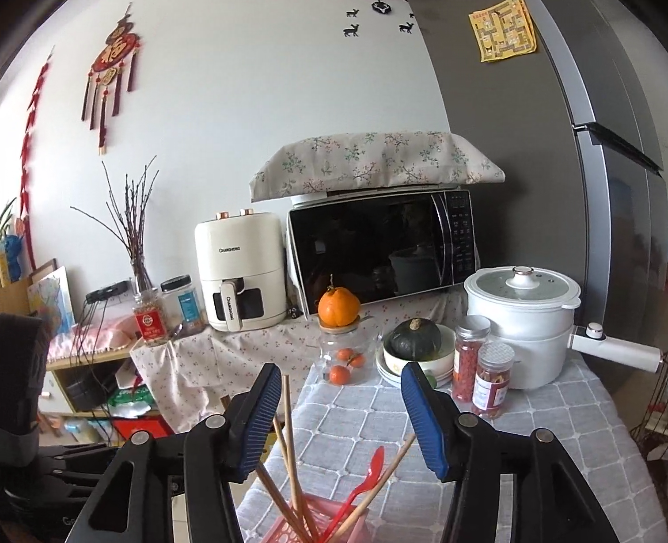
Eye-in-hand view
camera-to-point at <529, 141> distance ... 518mm
distance camera to the point at <516, 362> ... 357mm
camera depth of the point at <421, 190> ... 595mm
the point at <421, 190> to the point at <109, 266> straight line ... 1118mm
est. distance the point at <327, 339> to the point at <529, 141> ... 716mm
the point at <148, 156> depth estimate ... 772mm
the point at <327, 339> range from camera ... 530mm
